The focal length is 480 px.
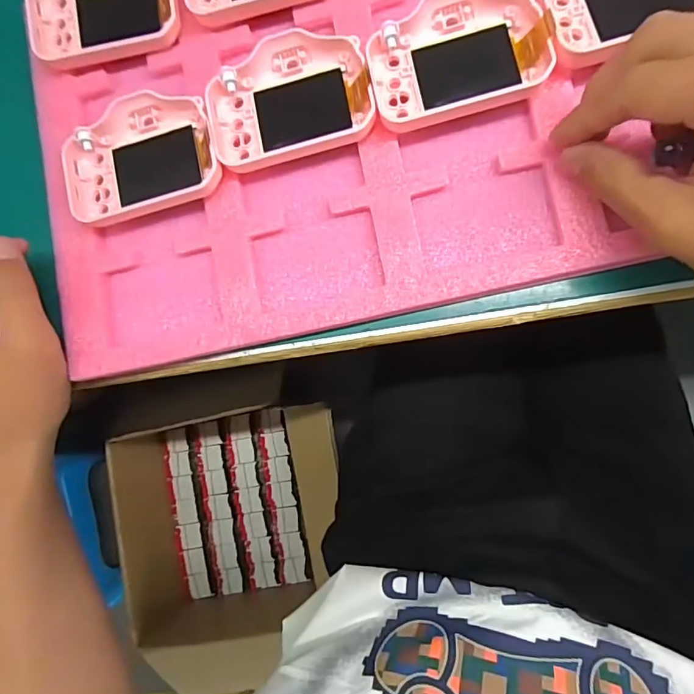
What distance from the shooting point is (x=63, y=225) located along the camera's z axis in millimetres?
263

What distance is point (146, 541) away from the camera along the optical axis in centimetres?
88.5

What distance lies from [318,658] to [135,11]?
1.434ft

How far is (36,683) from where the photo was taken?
0.268m

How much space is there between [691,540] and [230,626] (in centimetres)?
84.6

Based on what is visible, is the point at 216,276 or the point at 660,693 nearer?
the point at 216,276

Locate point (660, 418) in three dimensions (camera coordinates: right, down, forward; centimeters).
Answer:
(28.9, 6.6, 43.9)

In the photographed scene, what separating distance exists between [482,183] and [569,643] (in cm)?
29.8

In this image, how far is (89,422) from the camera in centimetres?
99.2

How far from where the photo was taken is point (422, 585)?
349 mm

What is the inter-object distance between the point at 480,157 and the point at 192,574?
3.309 feet

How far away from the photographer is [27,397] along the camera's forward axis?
245 mm

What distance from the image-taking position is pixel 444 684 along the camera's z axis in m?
0.310

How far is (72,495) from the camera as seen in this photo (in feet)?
3.149

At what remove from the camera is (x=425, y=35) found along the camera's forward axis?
0.785 feet

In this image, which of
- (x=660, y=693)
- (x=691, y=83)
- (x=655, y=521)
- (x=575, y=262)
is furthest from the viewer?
(x=655, y=521)

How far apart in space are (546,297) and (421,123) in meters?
0.107

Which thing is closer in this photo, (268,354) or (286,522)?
(268,354)

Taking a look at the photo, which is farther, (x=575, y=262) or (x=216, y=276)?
(x=216, y=276)

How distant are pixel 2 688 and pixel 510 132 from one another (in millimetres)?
399

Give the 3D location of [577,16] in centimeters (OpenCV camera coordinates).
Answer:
(11.1, -16.0, 23.0)

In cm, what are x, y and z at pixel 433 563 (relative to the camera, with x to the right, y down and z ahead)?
(6.4, 16.1, 35.4)

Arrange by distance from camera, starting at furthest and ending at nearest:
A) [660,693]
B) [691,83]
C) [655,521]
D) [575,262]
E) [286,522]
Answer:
[286,522] → [655,521] → [660,693] → [575,262] → [691,83]
